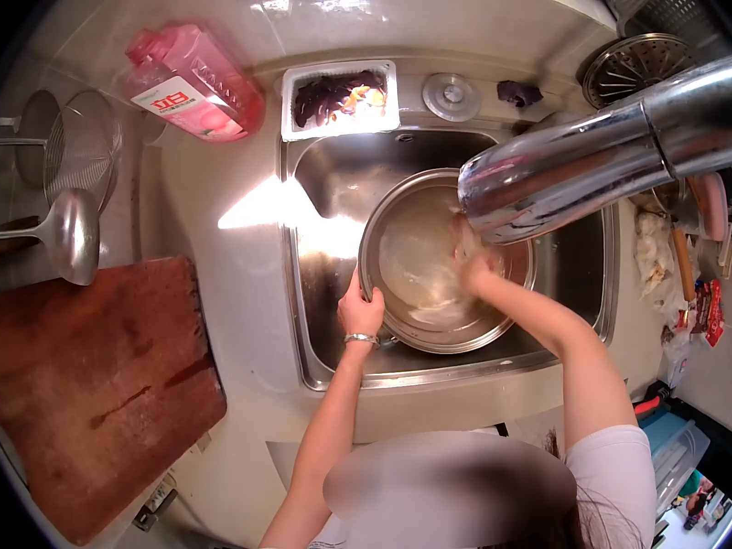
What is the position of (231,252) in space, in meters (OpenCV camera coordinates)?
(-0.197, -0.032, 0.376)

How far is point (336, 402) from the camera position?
0.35 metres

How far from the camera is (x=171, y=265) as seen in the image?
0.33 meters

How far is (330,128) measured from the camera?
0.32 metres

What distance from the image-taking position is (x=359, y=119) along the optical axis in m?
0.32

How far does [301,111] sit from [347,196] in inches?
10.34

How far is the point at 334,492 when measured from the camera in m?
0.26

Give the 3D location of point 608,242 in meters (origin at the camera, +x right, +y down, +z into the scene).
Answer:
(0.469, -0.064, 0.391)

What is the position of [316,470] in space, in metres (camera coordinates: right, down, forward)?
(-0.066, 0.243, 0.284)

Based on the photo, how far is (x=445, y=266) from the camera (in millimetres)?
581

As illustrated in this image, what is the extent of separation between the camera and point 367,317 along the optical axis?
1.357 feet

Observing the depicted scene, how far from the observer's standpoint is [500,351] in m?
0.50

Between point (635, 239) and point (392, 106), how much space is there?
1.710ft

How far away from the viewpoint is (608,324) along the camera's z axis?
0.40 m
